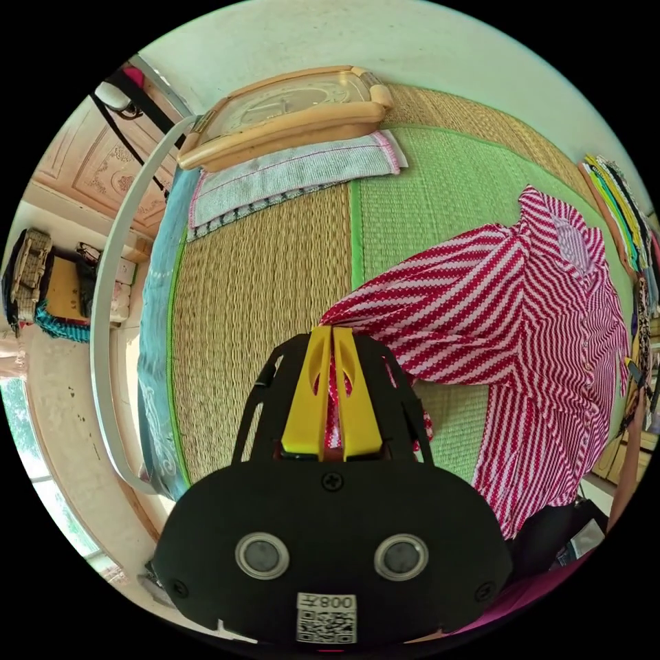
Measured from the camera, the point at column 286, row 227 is 241 millimeters away.
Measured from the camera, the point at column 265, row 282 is 240 millimeters away.
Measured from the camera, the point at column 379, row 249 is 224 millimeters away.
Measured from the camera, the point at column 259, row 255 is 243 millimeters away.
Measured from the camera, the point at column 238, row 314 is 242 millimeters away.
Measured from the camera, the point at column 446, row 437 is 199 millimeters away.
